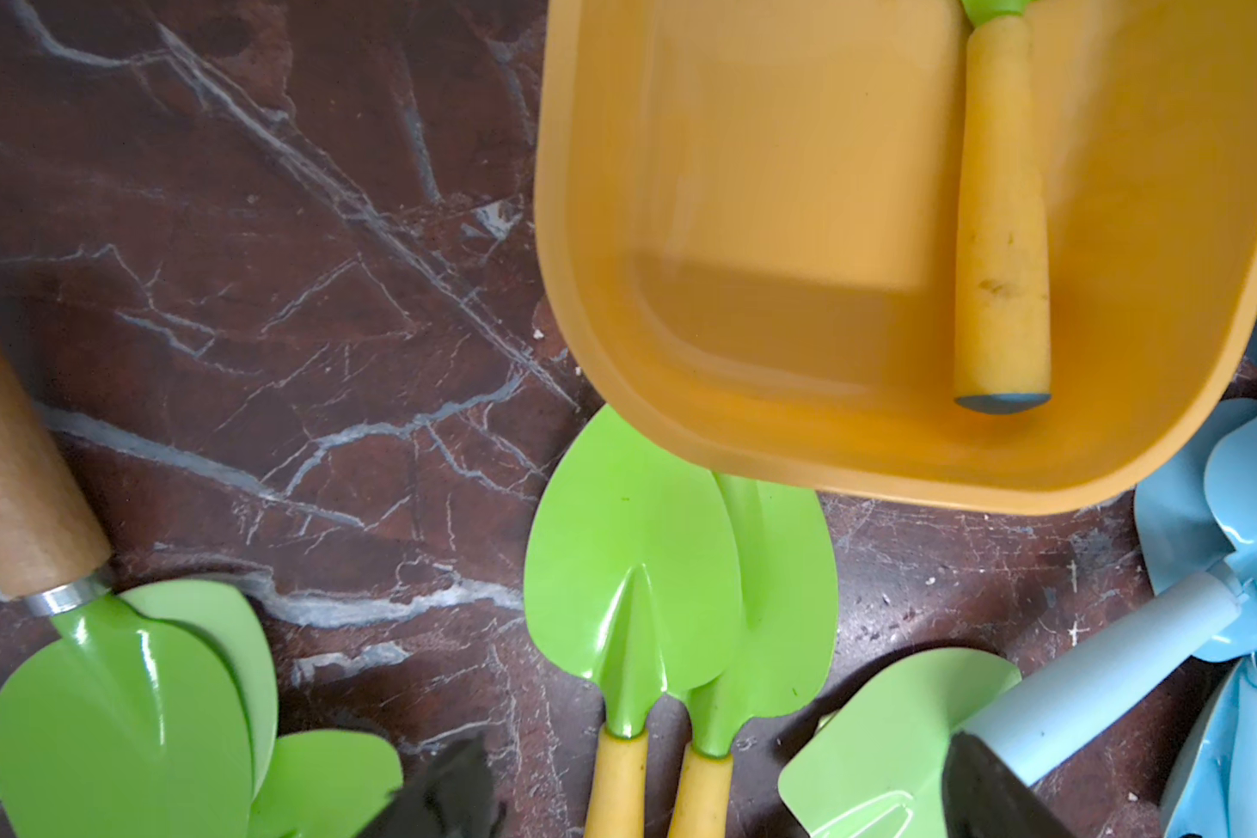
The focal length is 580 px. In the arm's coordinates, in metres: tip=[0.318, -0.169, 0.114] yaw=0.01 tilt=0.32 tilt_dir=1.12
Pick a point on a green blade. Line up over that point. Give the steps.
Green blade: at (634, 562)
Spot straight below the gripper: (672, 551)
Gap right in the image ≈ -0.013 m
Gap up in the image ≈ -0.005 m
Image right, in the arm's axes = (cos(yaw), sin(yaw)) = (cos(0.01), sin(0.01)) = (1.000, 0.010)
Image up, in the arm's axes = (-sin(yaw), cos(yaw)) = (-0.010, 1.000)
Move = gap right × image right + gap up × image up = -0.013 × (1.000, 0.010) + (-0.005) × (-0.010, 1.000) = (-0.013, -0.005) m
Goal = tip + move = (0.318, -0.169) + (-0.013, -0.005) = (0.305, -0.174) m
Distance to move = √((-0.013)² + (-0.005)²) = 0.014 m
Already lined up (within 0.02 m)? 0.014 < 0.02, so yes
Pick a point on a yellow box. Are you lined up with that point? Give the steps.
Yellow box: at (754, 100)
Spot straight below the gripper: (672, 551)
Gap right in the image ≈ 0.027 m
Gap up in the image ≈ 0.128 m
Image right, in the arm's axes = (cos(yaw), sin(yaw)) = (cos(0.01), sin(0.01)) = (1.000, 0.010)
Image up, in the arm's axes = (-sin(yaw), cos(yaw)) = (-0.010, 1.000)
Move = gap right × image right + gap up × image up = 0.027 × (1.000, 0.010) + 0.128 × (-0.010, 1.000) = (0.026, 0.128) m
Goal = tip + move = (0.318, -0.169) + (0.026, 0.128) = (0.344, -0.041) m
Distance to move = √(0.026² + 0.128²) = 0.131 m
Lined up (within 0.02 m)? 0.131 ≥ 0.02, so no
